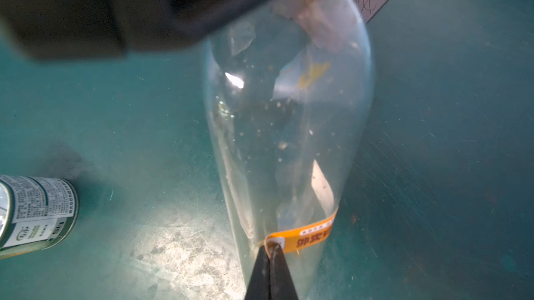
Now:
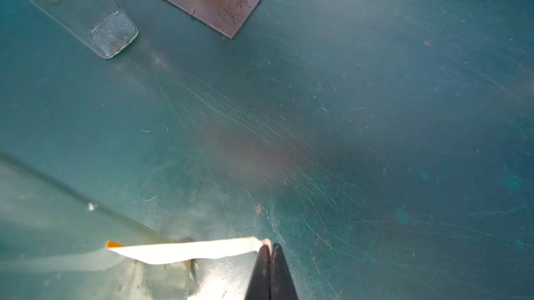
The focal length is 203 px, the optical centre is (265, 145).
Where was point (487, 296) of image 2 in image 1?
out of view
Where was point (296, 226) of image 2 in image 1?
[390, 245]
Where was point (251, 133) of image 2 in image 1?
[353, 144]
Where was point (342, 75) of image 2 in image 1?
[454, 103]
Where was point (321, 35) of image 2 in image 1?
[437, 58]
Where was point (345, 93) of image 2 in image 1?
[456, 122]
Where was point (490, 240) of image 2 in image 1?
out of view
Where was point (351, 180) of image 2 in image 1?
[453, 212]
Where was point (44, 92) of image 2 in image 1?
[167, 72]
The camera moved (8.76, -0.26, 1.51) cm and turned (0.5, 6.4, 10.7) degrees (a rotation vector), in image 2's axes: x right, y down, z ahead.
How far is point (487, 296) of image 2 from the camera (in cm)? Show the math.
Same point in image 1: out of view, so can't triangulate
Estimated depth ≈ 18.8 cm
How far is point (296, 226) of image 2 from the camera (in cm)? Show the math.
Same point in image 1: (390, 245)
Lens distortion: small, but non-square pixels can throw off triangulation
Estimated depth ≈ 20.3 cm
